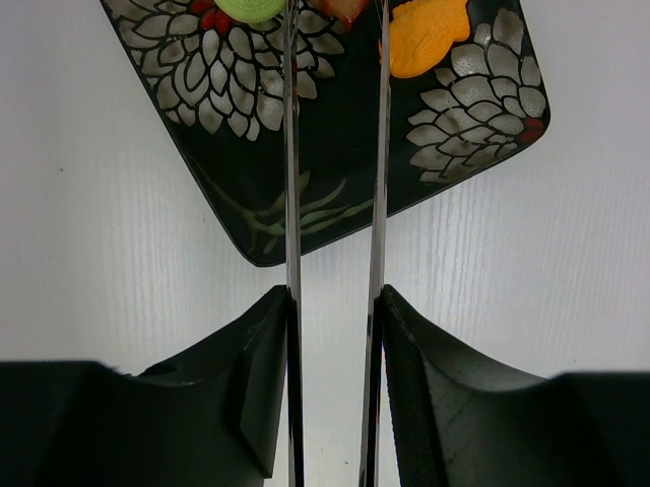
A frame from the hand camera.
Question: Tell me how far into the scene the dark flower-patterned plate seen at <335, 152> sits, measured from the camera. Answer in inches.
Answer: Approx. 9.1in.

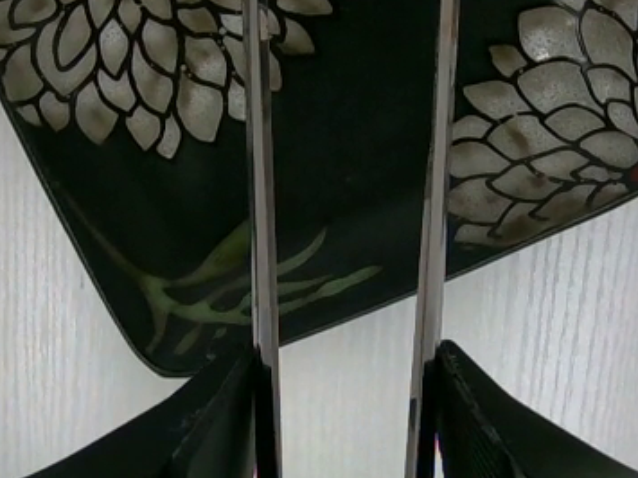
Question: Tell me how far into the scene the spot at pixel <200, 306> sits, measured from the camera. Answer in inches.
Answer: Approx. 9.1in.

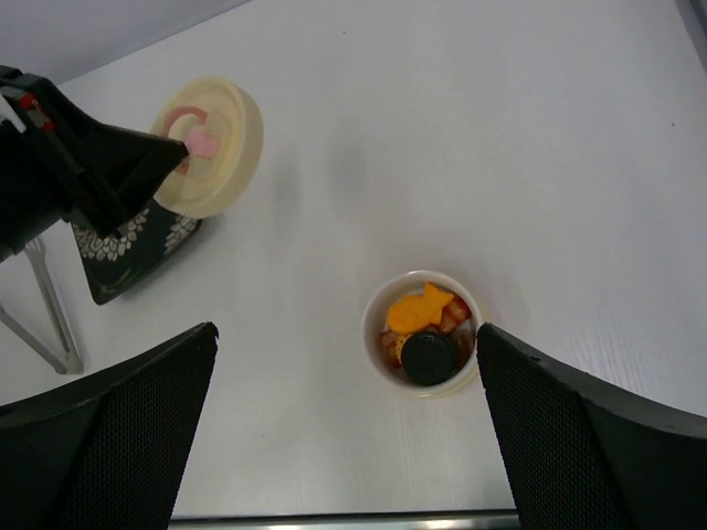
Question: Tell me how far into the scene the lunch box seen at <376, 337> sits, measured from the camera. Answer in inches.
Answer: Approx. 16.1in.

